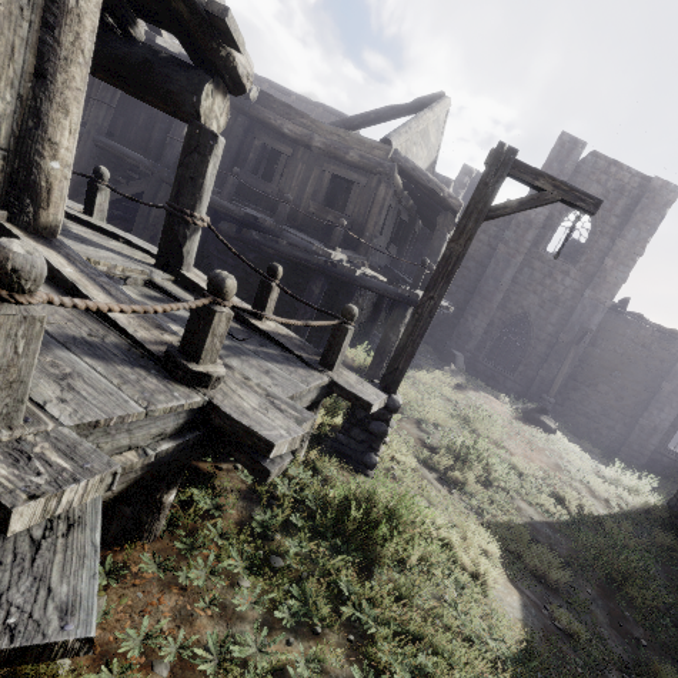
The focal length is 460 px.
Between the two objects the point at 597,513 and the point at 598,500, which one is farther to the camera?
the point at 598,500

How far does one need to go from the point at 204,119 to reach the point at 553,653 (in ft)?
23.1

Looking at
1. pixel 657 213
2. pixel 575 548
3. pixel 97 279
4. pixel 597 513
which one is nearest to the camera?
pixel 97 279

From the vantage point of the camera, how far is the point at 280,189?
552 inches

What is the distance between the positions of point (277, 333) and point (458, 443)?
6873 mm

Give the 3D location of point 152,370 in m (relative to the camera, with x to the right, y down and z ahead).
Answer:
(-1.26, 0.23, 3.19)

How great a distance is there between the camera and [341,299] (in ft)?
44.2

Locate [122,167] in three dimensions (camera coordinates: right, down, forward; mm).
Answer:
(-6660, -5232, 15317)

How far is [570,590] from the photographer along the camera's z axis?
23.4 ft

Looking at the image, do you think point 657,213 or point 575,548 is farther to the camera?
point 657,213

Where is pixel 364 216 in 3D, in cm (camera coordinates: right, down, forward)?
(78, -342, 1330)

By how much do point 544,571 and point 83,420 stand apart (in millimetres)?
7536

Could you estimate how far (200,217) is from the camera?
19.1 feet

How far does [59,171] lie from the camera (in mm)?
4057

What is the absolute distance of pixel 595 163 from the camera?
21447 mm

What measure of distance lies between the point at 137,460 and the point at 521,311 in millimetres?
22354

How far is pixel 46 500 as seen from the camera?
69.0 inches

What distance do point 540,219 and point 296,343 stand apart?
1989 centimetres

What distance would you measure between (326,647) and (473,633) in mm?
1680

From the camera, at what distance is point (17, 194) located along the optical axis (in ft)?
13.0

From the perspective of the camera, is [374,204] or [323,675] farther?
[374,204]

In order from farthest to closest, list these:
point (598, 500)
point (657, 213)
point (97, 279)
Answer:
point (657, 213) → point (598, 500) → point (97, 279)

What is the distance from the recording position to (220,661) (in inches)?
112
